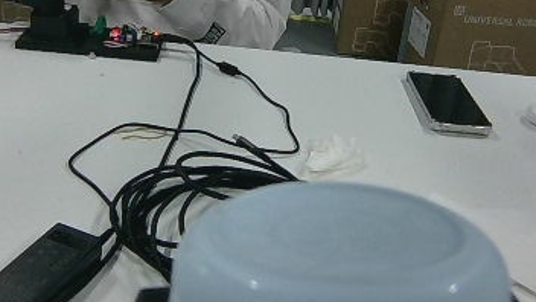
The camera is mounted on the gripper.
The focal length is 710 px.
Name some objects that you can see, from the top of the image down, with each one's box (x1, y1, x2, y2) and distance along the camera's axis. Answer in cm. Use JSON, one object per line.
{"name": "smartphone", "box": [405, 72, 492, 136], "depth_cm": 94.6}
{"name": "crumpled white tissue", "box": [303, 134, 364, 178], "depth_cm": 79.8}

